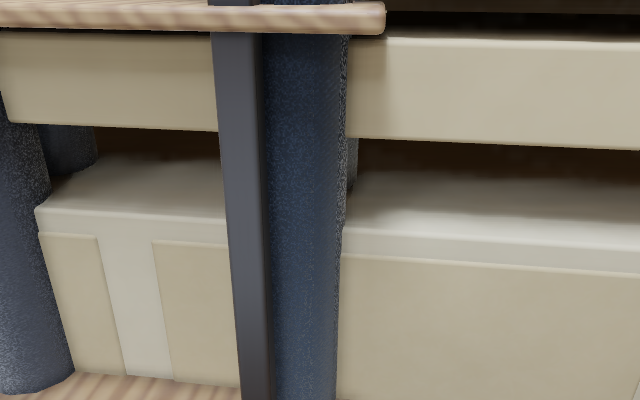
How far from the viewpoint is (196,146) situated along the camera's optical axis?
1.28 meters

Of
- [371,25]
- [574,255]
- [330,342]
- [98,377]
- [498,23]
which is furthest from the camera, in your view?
[98,377]

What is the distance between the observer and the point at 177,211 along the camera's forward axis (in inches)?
36.22

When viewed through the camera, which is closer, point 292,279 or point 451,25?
point 292,279

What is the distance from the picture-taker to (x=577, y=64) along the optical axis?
69.9 cm

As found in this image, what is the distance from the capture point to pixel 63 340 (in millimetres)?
1053

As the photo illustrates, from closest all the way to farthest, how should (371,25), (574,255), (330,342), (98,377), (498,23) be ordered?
(371,25)
(574,255)
(330,342)
(498,23)
(98,377)

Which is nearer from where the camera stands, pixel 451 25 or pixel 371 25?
pixel 371 25

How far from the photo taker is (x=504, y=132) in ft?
2.47

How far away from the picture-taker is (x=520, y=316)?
88.9cm

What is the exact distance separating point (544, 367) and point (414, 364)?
0.827 feet

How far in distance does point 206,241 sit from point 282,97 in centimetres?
35.7

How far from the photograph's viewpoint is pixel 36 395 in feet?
3.40

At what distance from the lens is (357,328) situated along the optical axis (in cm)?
94.8

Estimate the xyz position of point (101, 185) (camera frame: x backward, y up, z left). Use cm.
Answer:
(-103.2, 3.2, 47.8)

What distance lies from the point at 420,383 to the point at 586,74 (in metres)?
0.67

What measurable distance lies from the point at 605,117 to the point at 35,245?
3.468ft

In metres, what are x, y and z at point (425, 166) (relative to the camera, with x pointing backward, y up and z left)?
(-1.155, 0.082, -0.258)

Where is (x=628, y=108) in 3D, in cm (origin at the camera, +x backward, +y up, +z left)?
(-71.6, 13.9, -46.8)

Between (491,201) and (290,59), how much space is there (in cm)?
53.8

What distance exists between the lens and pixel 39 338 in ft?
3.29

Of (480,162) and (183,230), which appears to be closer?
(183,230)

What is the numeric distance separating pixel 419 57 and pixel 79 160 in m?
0.82
